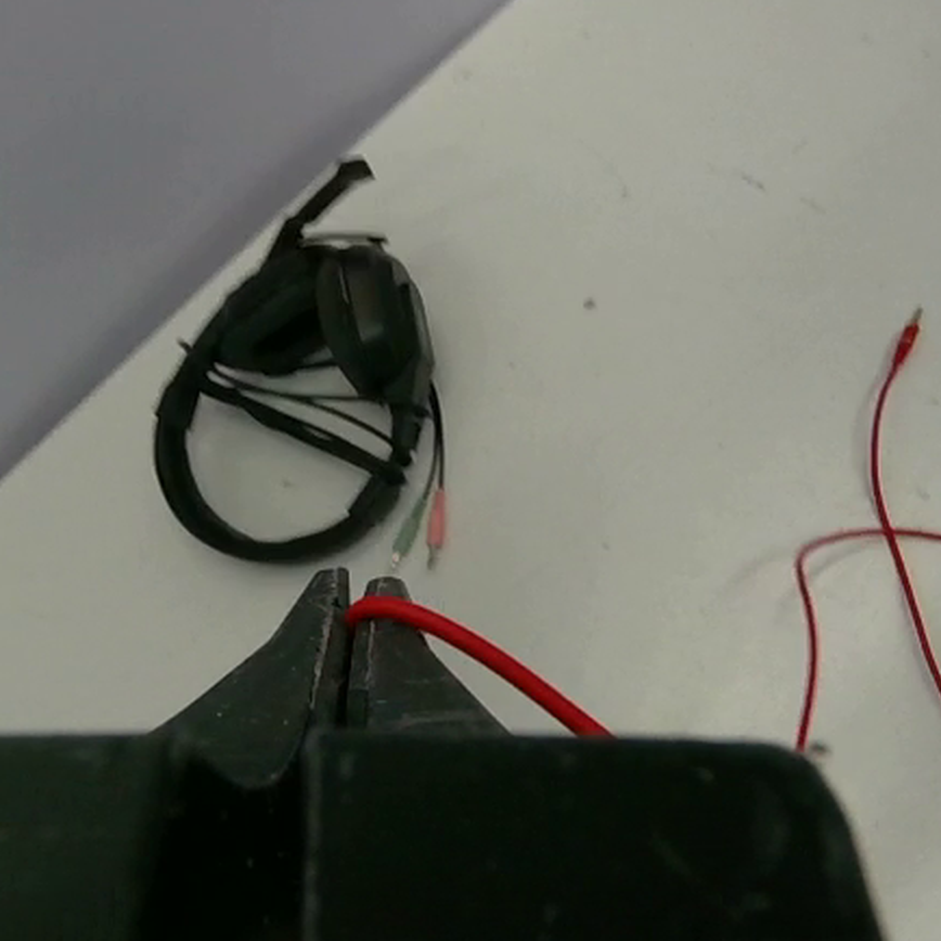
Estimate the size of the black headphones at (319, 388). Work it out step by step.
True size ≈ 19.0 cm
Opposite edges: (202, 538), (408, 276)
Apparent size = sqrt((408 - 202)^2 + (538 - 276)^2) = 333 px
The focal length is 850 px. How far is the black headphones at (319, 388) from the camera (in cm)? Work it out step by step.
Depth = focal length * true size / apparent size = 850 * 19.0 / 333 = 48.5 cm
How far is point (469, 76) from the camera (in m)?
0.572
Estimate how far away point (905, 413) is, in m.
0.410
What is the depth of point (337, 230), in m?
0.571
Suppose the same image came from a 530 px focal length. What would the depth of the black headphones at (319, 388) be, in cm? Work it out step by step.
Depth = focal length * true size / apparent size = 530 * 19.0 / 333 = 30.2 cm
